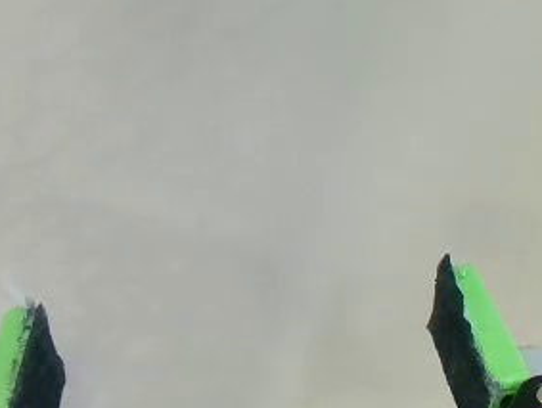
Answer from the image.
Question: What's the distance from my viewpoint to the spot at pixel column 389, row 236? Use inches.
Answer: 11

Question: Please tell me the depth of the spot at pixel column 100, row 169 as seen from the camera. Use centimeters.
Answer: 25

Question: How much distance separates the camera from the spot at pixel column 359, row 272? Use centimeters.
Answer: 27

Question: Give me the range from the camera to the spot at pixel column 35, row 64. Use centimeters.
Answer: 24

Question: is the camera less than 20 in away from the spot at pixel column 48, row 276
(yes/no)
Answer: Yes

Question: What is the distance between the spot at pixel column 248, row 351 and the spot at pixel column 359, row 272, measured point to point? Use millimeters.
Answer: 54

